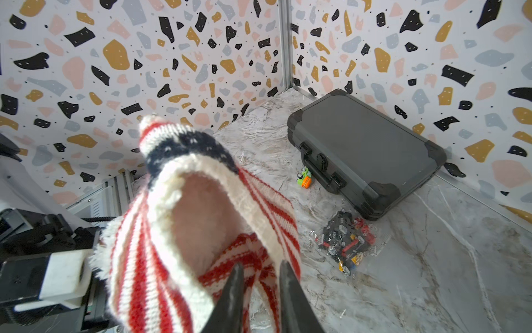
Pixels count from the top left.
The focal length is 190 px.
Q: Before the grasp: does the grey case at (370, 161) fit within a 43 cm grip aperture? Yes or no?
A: Yes.
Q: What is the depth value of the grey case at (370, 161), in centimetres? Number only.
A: 41.6
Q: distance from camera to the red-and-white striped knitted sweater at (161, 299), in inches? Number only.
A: 3.6
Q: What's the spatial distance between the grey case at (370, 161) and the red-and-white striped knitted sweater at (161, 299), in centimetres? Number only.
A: 44.1
